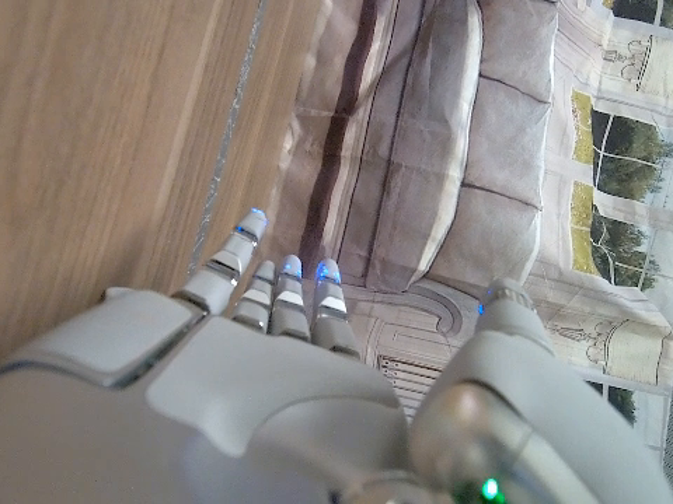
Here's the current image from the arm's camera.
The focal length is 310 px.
Are the camera and the spot at (375, 347) separated by more than 0.4 m?

yes

Range to the spot at (617, 291) (metres)? Tell me briefly.

The spot at (617, 291) has a depth from the camera of 0.557 m.

I'd like the distance from the camera to the spot at (101, 128). Measure in metres. Tell me briefly.

In this image, the depth of the spot at (101, 128) is roughly 0.136 m.

is the spot at (534, 139) closer than 0.4 m to the camera

no

I need to know: is the spot at (439, 37) nearer the camera than the spot at (136, 213) is?

no

